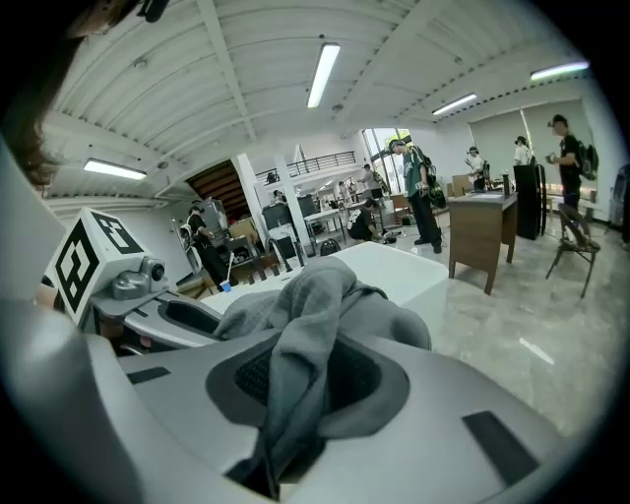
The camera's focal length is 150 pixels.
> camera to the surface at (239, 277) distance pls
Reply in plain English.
I'd estimate 3.16 metres.
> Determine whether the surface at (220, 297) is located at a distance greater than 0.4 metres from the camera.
Yes
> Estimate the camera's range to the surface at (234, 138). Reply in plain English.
2.35 metres.
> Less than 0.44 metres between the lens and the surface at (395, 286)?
No
